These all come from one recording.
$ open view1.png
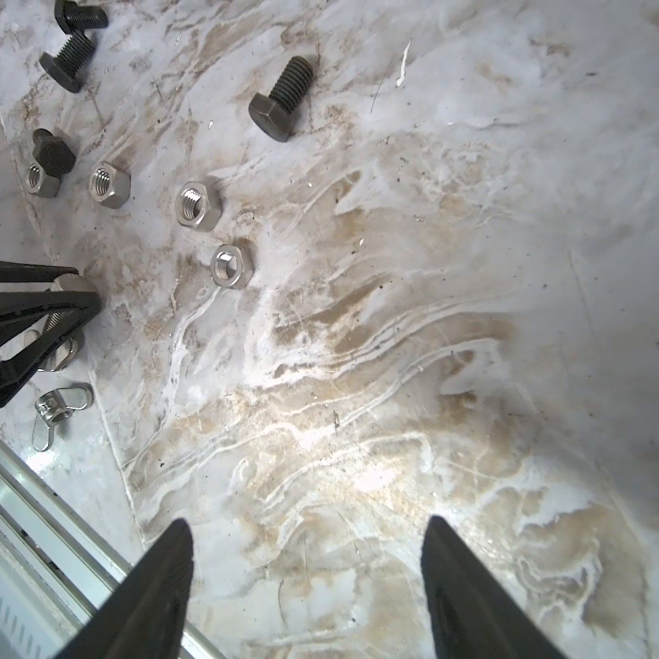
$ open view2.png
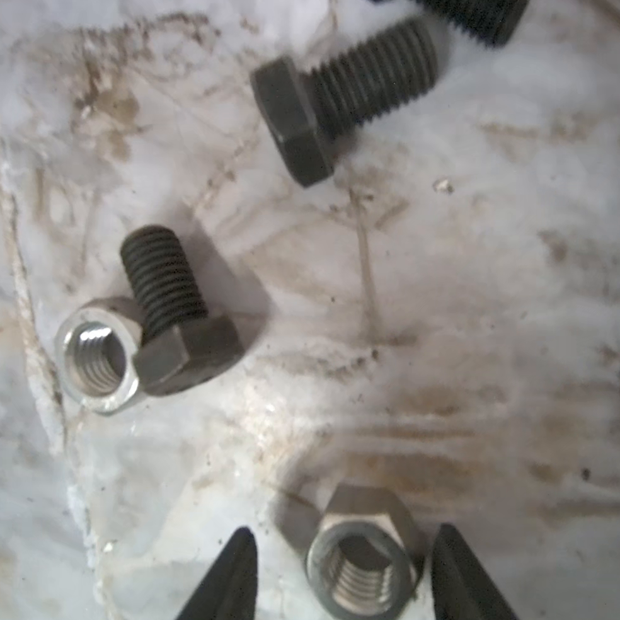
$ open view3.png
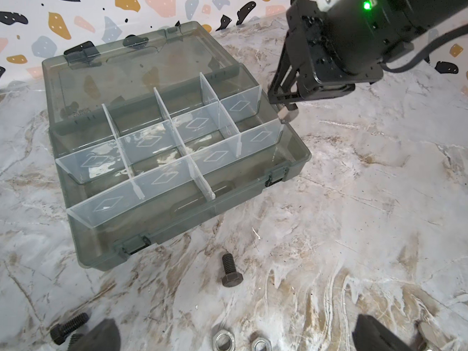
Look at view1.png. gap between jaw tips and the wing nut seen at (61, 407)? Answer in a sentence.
Distance from the claw tips to the wing nut seen at (61, 407) is estimated at 0.235 meters.
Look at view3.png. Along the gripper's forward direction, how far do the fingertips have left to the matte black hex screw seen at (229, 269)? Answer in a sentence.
Moving straight along its axis, the tool tip reaches the level of the matte black hex screw seen at (229, 269) after 0.153 meters.
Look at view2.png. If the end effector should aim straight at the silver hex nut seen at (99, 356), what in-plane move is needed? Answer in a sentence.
To line the gripper up with the silver hex nut seen at (99, 356), it should move 0.064 meters to the left and 0.029 meters up.
